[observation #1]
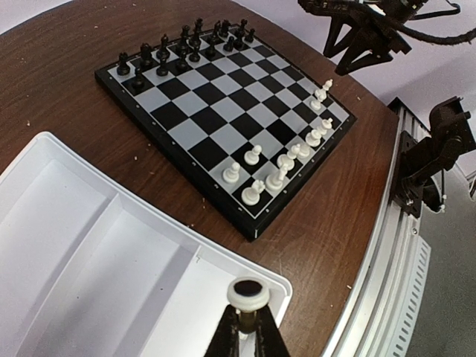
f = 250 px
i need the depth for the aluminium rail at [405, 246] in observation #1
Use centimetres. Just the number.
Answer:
30.4
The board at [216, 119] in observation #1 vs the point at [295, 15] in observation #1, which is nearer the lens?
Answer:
board at [216, 119] in observation #1
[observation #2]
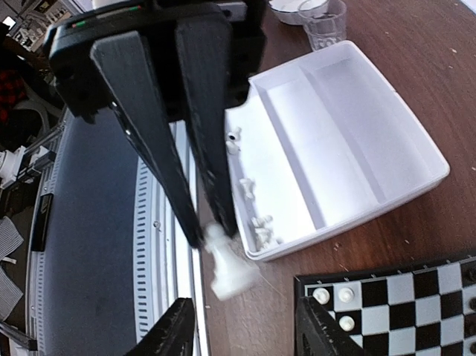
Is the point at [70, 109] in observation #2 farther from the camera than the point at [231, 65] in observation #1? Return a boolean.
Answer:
false
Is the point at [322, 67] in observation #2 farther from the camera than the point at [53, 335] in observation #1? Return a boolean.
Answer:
true
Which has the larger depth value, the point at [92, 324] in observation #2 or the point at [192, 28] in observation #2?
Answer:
point at [92, 324] in observation #2
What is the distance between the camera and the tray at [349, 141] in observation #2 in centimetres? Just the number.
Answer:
33.1
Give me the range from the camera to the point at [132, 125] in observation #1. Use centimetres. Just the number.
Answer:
25.8
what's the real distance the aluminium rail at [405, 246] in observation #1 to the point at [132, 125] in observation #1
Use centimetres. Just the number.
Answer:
39.3
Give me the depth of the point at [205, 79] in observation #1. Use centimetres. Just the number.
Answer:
30.3
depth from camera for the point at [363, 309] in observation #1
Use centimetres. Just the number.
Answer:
24.2
